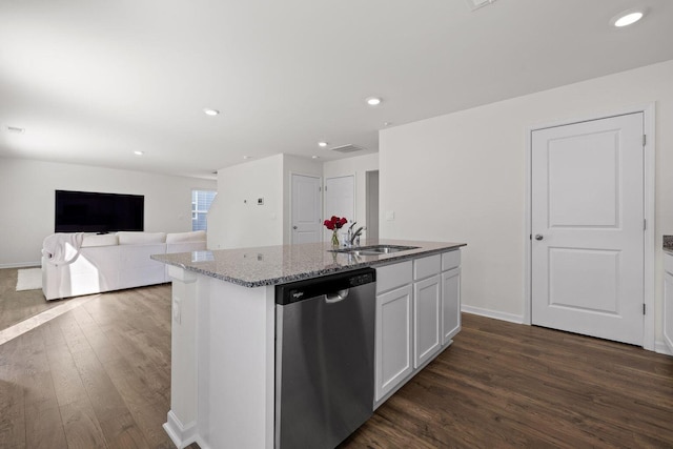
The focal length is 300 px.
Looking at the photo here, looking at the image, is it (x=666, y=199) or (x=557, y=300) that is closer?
(x=666, y=199)

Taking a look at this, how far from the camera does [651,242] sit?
246 cm

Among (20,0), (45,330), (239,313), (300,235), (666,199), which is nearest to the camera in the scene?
(239,313)

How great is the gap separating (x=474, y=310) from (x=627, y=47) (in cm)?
267

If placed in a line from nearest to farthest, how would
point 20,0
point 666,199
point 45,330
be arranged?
point 20,0, point 666,199, point 45,330

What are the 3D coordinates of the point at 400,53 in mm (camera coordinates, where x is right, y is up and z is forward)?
(508, 1369, 2379)

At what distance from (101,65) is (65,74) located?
0.45m

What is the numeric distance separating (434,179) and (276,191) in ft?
10.8

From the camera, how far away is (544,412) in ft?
5.45

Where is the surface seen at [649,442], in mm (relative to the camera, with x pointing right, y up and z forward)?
(1502, -1045, 1430)

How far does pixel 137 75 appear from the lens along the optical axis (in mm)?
2701

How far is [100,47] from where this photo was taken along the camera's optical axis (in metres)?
2.27

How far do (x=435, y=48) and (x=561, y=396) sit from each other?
8.31ft

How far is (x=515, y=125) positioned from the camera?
3162 millimetres

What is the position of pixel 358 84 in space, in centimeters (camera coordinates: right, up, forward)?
(21, 137, 293)

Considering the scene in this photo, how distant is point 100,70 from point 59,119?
2.04 m

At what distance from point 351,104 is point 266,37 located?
144 cm

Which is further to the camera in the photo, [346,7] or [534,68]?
[534,68]

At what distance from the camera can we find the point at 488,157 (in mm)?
3324

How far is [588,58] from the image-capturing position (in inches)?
95.3

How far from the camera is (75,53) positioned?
7.71 ft

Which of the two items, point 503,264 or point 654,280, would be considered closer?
point 654,280

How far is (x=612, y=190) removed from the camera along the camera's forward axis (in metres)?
2.64
